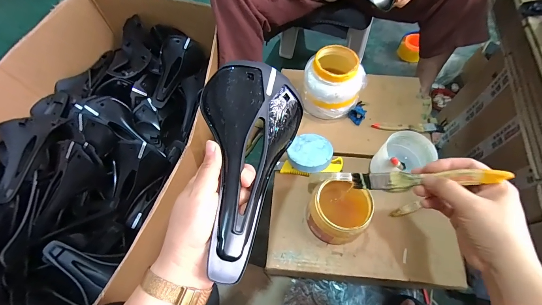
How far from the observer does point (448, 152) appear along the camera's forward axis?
82.7 cm

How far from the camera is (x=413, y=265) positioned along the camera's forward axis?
1.610ft

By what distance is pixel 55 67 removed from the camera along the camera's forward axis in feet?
2.367

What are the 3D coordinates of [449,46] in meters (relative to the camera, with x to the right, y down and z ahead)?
(0.460, -0.273, 0.685)

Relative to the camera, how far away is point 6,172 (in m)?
0.605

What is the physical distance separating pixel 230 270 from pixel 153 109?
0.625 metres

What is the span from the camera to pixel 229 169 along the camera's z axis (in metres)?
0.279

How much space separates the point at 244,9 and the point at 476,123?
674 mm

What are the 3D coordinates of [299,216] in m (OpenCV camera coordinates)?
(0.057, 0.129, 0.537)

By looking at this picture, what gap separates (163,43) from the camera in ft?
2.661

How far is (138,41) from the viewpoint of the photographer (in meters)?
0.803

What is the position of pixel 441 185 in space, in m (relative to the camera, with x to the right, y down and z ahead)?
(0.184, 0.035, 0.288)

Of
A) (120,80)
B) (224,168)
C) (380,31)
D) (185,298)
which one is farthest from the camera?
(380,31)

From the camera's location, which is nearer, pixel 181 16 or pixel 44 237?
pixel 44 237

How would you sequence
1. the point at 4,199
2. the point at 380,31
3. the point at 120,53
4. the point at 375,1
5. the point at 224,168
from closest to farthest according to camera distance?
the point at 224,168, the point at 375,1, the point at 4,199, the point at 120,53, the point at 380,31

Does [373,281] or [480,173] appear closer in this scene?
[480,173]

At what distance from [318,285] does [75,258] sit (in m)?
0.578

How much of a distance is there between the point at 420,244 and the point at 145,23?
918 millimetres

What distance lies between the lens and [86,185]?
0.635 m

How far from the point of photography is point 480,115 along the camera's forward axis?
699mm

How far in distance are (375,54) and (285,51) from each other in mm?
354

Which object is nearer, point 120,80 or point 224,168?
point 224,168

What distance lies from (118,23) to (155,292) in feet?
2.834
